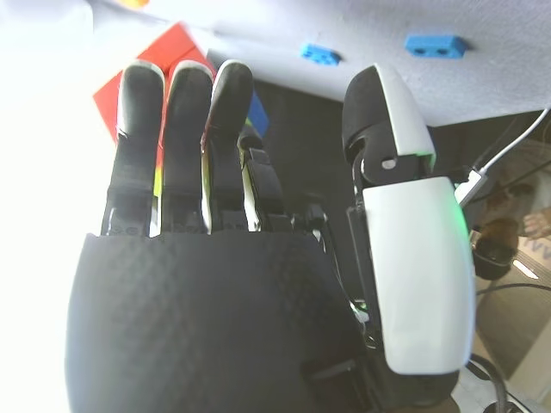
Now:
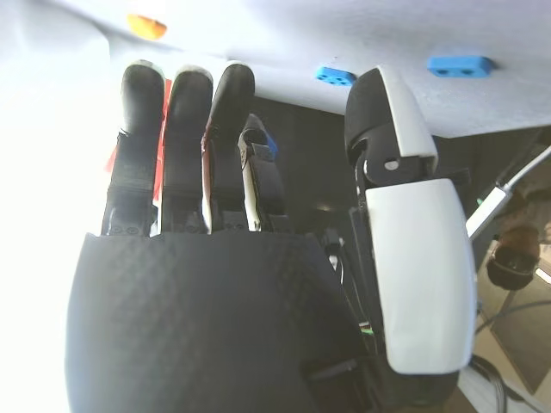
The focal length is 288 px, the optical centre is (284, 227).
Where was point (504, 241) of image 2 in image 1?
[484, 232]
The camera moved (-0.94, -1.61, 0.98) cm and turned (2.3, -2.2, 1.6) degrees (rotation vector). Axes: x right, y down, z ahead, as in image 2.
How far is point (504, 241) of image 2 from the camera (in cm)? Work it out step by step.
In image 1: (484, 232)
Lens distortion: small
With the camera's turn undone = (484, 232) rotated by (-2.3, 2.2, -1.6) degrees = (501, 238)
Shift in x = 501 - 504 = -3 px, too small to triangulate
Depth by eye ≈ 145.3 cm
